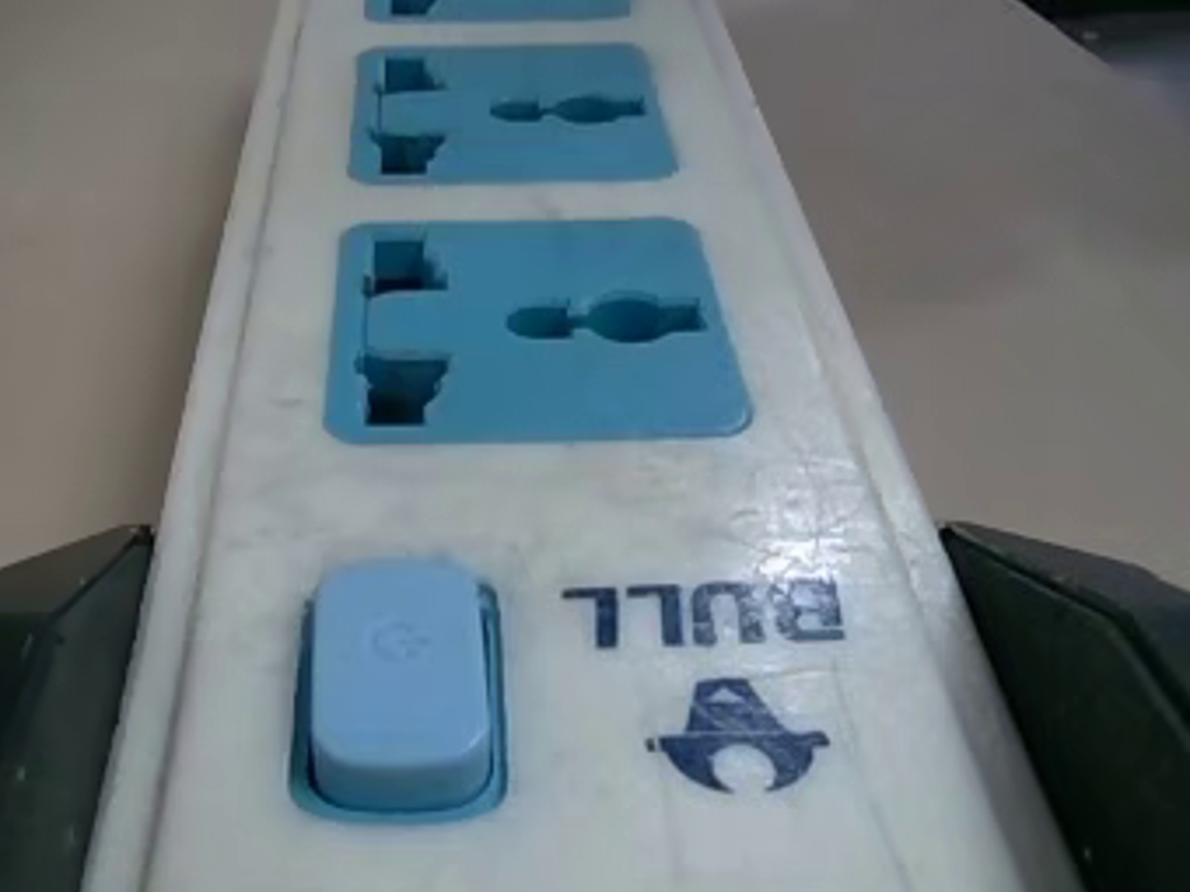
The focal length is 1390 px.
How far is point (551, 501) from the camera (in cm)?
10.0
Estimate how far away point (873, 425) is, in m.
0.11
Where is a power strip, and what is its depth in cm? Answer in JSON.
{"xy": [561, 505], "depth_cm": 10.0}
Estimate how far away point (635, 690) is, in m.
0.09
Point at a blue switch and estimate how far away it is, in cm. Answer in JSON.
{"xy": [397, 683], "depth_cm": 8.2}
